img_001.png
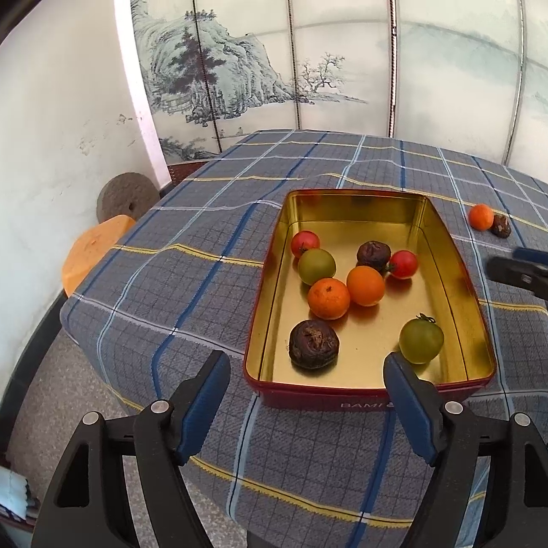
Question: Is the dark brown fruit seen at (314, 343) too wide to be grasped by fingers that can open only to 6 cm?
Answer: no

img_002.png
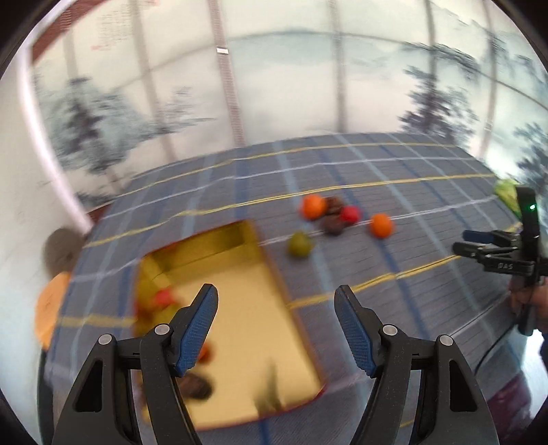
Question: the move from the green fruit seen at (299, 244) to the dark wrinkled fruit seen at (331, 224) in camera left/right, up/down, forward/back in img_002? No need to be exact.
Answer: right 5 cm, up 3 cm, forward 3 cm

